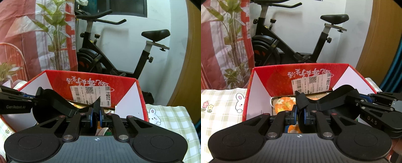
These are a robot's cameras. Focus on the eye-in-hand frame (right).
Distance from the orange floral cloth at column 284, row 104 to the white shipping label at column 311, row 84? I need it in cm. Roughly 11.2 cm.
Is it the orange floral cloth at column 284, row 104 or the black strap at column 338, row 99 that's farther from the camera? I think the orange floral cloth.
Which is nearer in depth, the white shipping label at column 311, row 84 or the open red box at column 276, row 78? The open red box, I think.
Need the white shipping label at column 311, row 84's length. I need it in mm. I'd guess 132 mm.
